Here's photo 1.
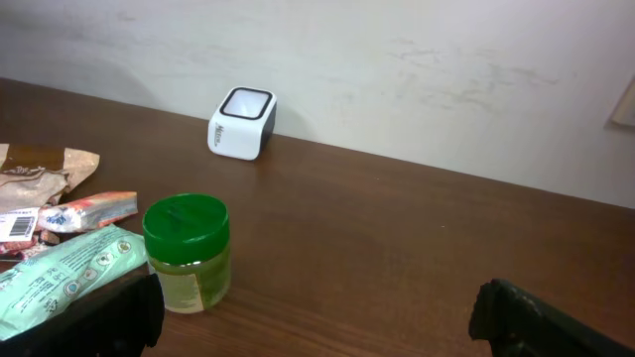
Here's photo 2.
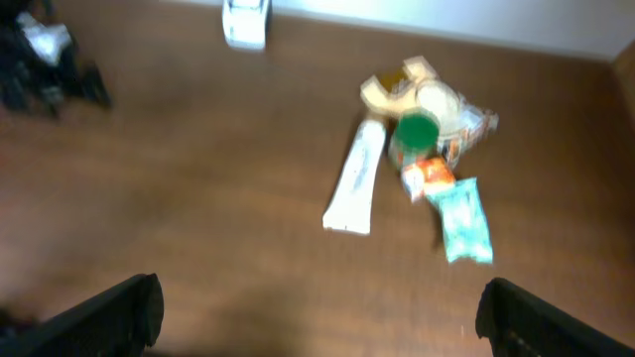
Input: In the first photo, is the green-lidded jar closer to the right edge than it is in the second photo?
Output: No.
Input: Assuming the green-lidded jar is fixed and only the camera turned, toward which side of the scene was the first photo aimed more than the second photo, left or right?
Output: Right.
